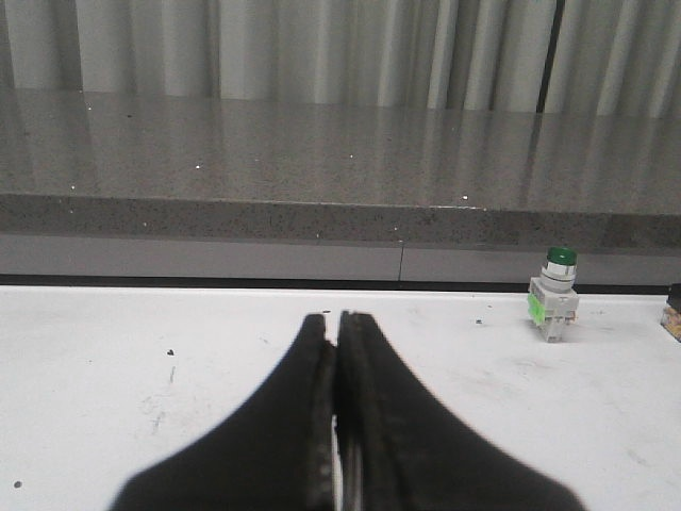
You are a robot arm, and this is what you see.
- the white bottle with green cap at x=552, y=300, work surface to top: 8 centimetres
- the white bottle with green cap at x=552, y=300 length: 8 centimetres
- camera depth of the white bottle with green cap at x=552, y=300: 45 centimetres
